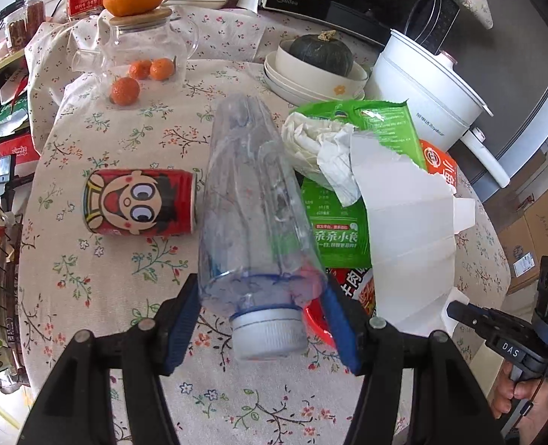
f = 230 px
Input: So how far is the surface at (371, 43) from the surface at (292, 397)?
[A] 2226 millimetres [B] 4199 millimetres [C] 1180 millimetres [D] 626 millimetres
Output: D
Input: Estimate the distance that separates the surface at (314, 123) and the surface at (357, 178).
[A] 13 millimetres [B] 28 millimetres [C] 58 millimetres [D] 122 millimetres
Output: C
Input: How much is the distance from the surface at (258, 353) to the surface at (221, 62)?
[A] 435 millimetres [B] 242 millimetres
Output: A
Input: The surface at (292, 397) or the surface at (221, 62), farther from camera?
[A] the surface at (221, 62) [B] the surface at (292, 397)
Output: A
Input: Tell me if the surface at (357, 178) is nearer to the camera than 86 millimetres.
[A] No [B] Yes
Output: A
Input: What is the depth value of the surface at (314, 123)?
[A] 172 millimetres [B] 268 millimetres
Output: A
